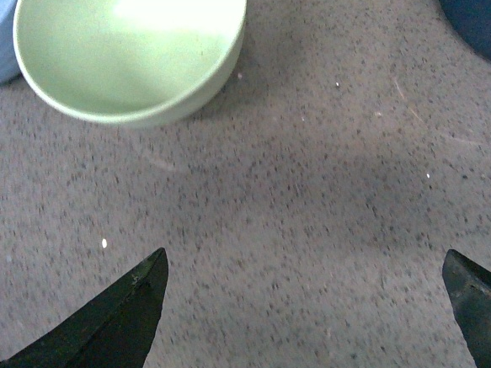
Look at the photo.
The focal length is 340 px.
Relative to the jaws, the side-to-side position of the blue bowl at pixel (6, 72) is 19 centimeters left.
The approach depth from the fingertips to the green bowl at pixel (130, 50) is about 18 centimeters.
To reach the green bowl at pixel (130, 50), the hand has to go left.
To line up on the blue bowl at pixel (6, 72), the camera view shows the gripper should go up.
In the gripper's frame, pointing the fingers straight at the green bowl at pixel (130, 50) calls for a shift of 11 centimeters left and 3 centimeters up.
